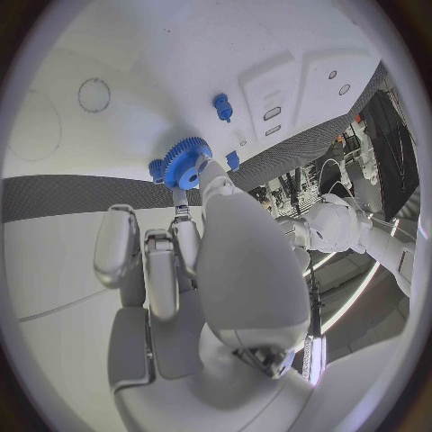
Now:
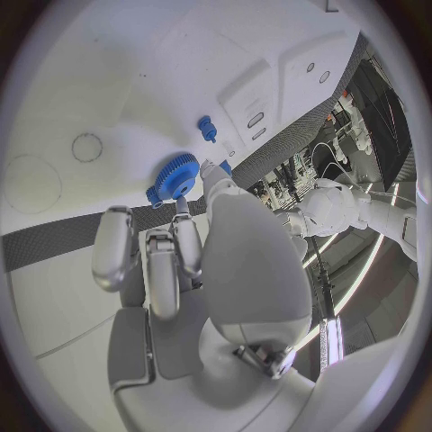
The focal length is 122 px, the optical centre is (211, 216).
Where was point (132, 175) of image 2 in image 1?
[136, 140]
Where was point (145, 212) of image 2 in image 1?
[144, 189]
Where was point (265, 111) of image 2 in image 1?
[282, 106]
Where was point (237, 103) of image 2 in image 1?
[257, 89]
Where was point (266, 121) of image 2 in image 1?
[282, 119]
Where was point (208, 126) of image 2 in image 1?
[224, 104]
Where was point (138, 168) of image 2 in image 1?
[143, 134]
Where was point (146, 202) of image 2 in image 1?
[147, 177]
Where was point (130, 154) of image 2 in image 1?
[137, 115]
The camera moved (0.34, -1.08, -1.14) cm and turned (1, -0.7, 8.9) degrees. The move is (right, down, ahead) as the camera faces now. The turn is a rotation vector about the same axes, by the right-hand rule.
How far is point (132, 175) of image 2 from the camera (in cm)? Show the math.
In image 1: (136, 140)
Lens distortion: too large to triangulate
Estimated depth ≈ 11.3 cm
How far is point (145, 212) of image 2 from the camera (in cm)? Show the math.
In image 1: (144, 189)
Lens distortion: too large to triangulate
Estimated depth ≈ 22.9 cm
